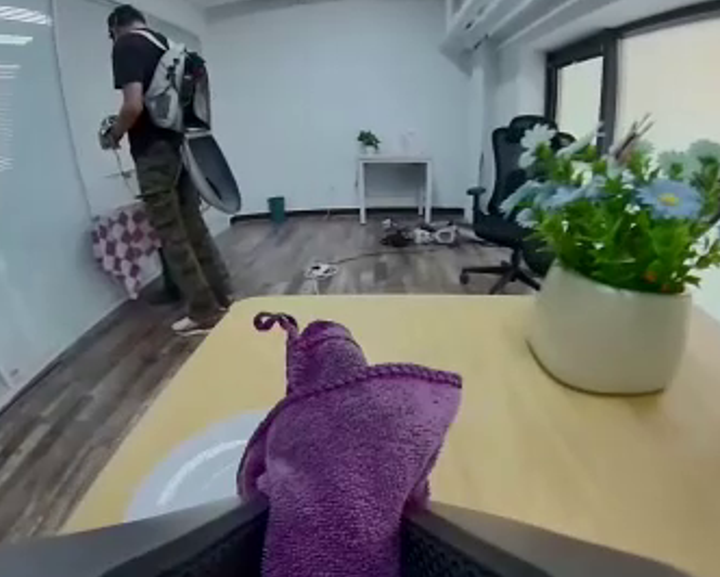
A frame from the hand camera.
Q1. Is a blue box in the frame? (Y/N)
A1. N

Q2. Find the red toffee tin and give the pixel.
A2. Not found

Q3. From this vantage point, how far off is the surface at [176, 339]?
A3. 167.9 cm

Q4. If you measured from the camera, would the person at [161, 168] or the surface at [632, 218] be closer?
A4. The surface at [632, 218]

